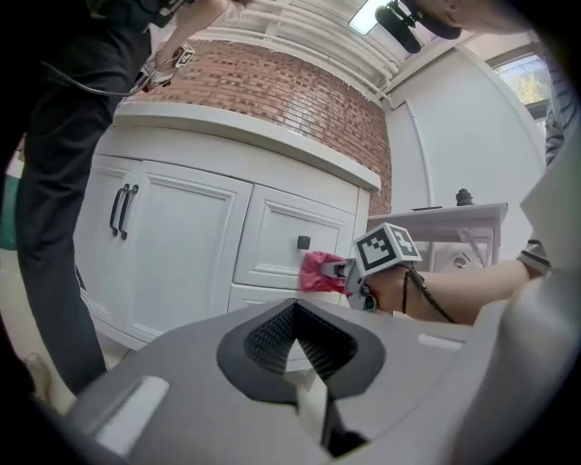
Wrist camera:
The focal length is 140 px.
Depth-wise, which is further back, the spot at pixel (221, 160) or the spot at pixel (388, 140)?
the spot at pixel (388, 140)
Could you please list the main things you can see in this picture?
There are white cabinets with dark handles, a brick wall, a patterned cube, a pinkish-red cloth, a person's arm, someone in dark trousers and a gripper.
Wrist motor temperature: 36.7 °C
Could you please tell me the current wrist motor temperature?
36.7 °C
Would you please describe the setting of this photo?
Indoors, by white cabinets and a brick wall
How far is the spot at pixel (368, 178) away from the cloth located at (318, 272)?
approximately 30.5 centimetres
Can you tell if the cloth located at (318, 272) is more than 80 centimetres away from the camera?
no
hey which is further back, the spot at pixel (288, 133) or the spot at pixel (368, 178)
the spot at pixel (368, 178)
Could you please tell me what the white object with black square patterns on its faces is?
A cube with fiducial markers
